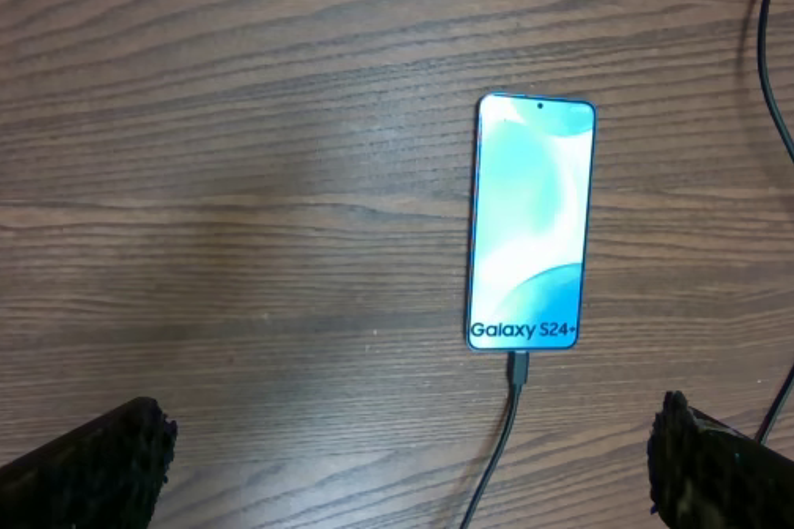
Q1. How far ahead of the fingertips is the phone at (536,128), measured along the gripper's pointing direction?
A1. 24.1 centimetres.

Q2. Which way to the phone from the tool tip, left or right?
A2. Right.

